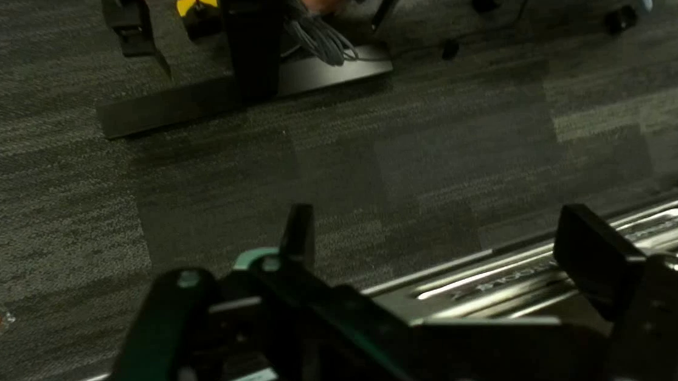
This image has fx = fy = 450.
Operator: Is the camera closer to the spot at column 313, row 380 than to the spot at column 149, row 375?
Options: No | Yes
Robot: No
Operator: What distance separates the spot at column 591, row 357 from the camera?
Options: 8.3 centimeters | 3.9 centimeters
Robot: 8.3 centimeters
Operator: What's the z-distance of the spot at column 168, row 312 from the camera?
Options: 4.8 centimeters | 9.5 centimeters
Robot: 9.5 centimeters
Operator: Camera-to-spot at column 356, row 304 range?
Options: 9.2 centimeters | 14.1 centimeters
Robot: 9.2 centimeters
Operator: How far into the scene is the spot at column 142, row 287, counting from the camera?
Options: 65.4 centimeters | 39.1 centimeters | 182.9 centimeters | 109.3 centimeters
Robot: 109.3 centimeters
Operator: Report the depth value at the spot at column 305, row 264.
Options: 9.1 centimeters | 13.4 centimeters | 29.0 centimeters | 19.7 centimeters
Robot: 13.4 centimeters
Operator: How far apart, point to point, are the spot at column 142, row 287 and the spot at column 356, row 304?
Options: 70.4 centimeters | 112.9 centimeters
Robot: 112.9 centimeters
